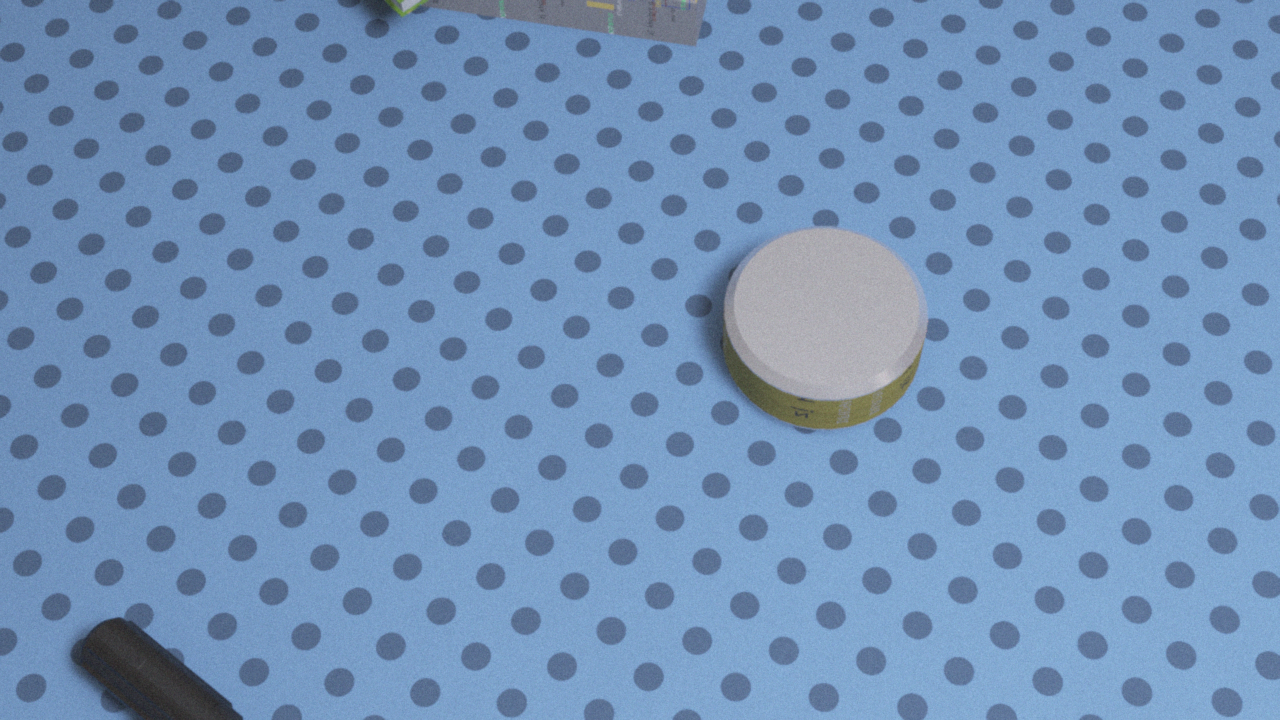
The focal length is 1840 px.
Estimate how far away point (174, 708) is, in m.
0.695
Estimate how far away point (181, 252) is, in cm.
82.8
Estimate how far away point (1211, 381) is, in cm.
78.5
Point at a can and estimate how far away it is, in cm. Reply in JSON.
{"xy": [824, 327], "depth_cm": 76.1}
